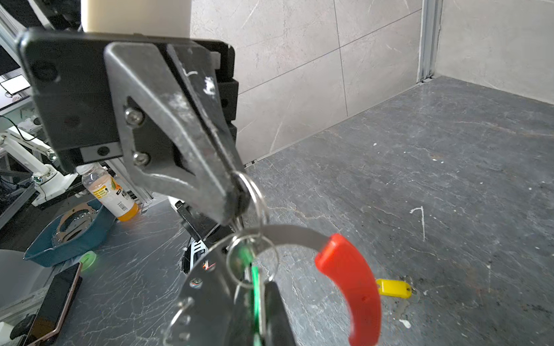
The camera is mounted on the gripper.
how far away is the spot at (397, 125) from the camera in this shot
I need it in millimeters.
621 mm from the camera.

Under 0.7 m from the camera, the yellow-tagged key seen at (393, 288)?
yes

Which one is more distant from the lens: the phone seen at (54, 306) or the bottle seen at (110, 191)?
The bottle is the farther one.

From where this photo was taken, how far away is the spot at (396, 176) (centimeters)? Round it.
50 cm from the camera.

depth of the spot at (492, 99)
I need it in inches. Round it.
About 23 in.

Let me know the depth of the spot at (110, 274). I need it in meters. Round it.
The camera is 0.54 m from the spot at (110, 274).

